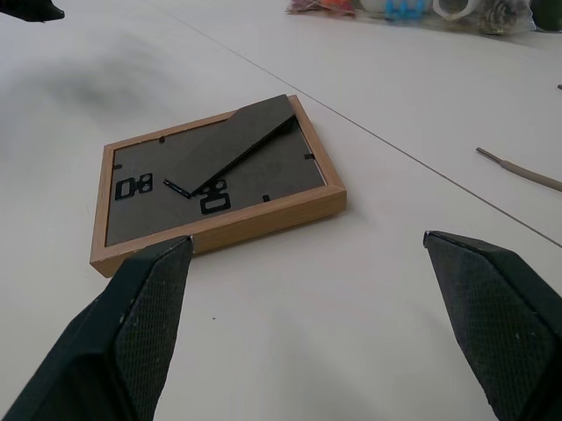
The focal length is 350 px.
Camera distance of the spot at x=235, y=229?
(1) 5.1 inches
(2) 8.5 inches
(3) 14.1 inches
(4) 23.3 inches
2
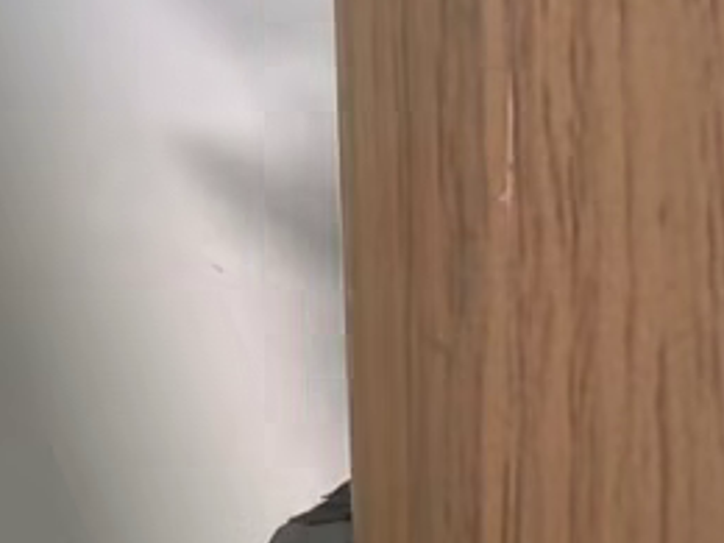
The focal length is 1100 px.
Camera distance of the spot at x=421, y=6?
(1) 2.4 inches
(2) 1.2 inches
1
